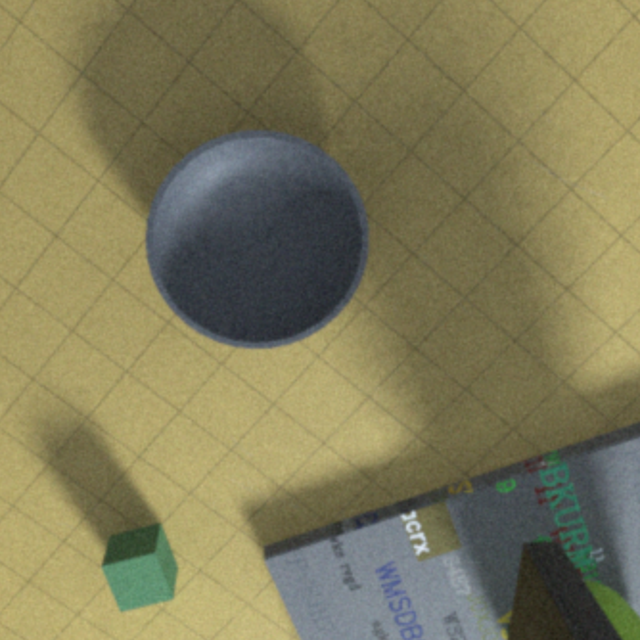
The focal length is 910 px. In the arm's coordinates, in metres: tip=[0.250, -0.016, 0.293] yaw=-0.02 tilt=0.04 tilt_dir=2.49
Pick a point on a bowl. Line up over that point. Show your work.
Bowl: pixel (257, 240)
Where the gripper would land: (243, 238)
Gap right in the picture ≈ 0.007 m
Gap up in the picture ≈ 0.000 m
Picture right, in the arm's axes = (cos(yaw), sin(yaw)) = (cos(-0.02), sin(-0.02)) = (1.000, -0.020)
Picture up, in the arm's axes = (-sin(yaw), cos(yaw)) = (0.020, 1.000)
Move = gap right · picture right + gap up · picture up = 0.007 · (1.000, -0.020) + 0.000 · (0.020, 1.000) = (0.007, 0.000) m
Target = tip + move = (0.250, -0.016) + (0.007, 0.000) = (0.257, -0.016) m
Length of the move = √(0.007² + 0.000²) = 0.007 m
Already lined up (within 0.02 m)? 0.007 < 0.02, so yes
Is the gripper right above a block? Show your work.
Block: pixel (140, 568)
Where the gripper would land: (243, 238)
Gap right in the picture ≈ -0.044 m
Gap up in the picture ≈ -0.156 m
Picture right, in the arm's axes = (cos(yaw), sin(yaw)) = (cos(-0.02), sin(-0.02)) = (1.000, -0.020)
Picture up, in the arm's axes = (-sin(yaw), cos(yaw)) = (0.020, 1.000)
Move = gap right · picture right + gap up · picture up = -0.044 · (1.000, -0.020) + (-0.156) · (0.020, 1.000) = (-0.047, -0.155) m
Target = tip + move = (0.250, -0.016) + (-0.047, -0.155) = (0.203, -0.171) m
Length of the move = √((-0.047)² + (-0.155)²) = 0.162 m
Lined up (within 0.02 m)? 0.162 ≥ 0.02, so no
